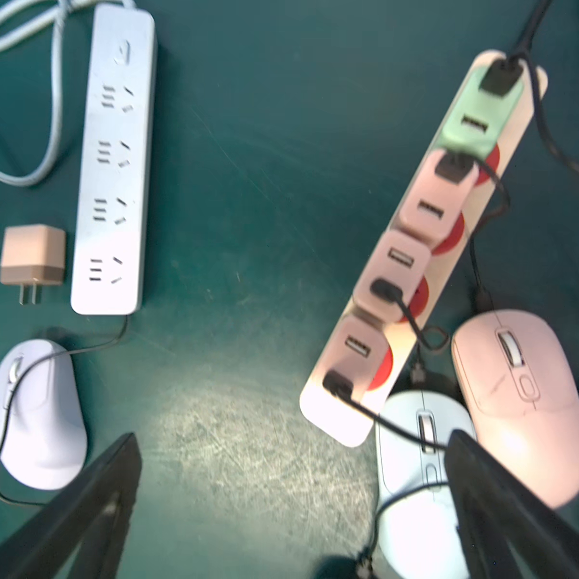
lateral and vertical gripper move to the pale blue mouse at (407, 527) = 6.6 cm to the right; 12.1 cm down
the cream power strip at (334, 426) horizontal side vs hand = right
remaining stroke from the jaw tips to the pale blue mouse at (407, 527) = 4.6 cm
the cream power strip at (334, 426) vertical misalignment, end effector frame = 8.5 cm down
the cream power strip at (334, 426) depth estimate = 20.5 cm
